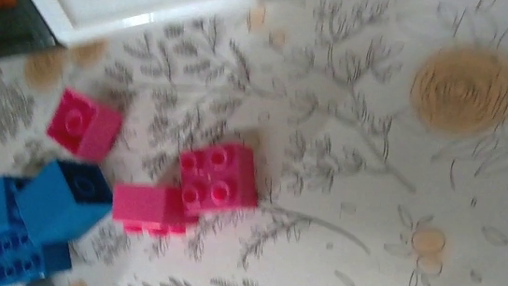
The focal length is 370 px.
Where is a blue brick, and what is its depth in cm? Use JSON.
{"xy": [63, 202], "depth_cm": 19.3}
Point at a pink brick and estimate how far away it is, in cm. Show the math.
Pixel: (84, 125)
Opposite edges: (54, 113), (113, 141)
Size in the image = √((113 − 54)² + (141 − 113)²) = 65 px
True size ≈ 3.7 cm
Distance = focal length × true size / size in the image = 370 × 3.7 / 65 = 21.1 cm
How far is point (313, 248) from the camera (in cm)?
17.2
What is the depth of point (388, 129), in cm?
16.3
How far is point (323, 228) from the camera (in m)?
0.170
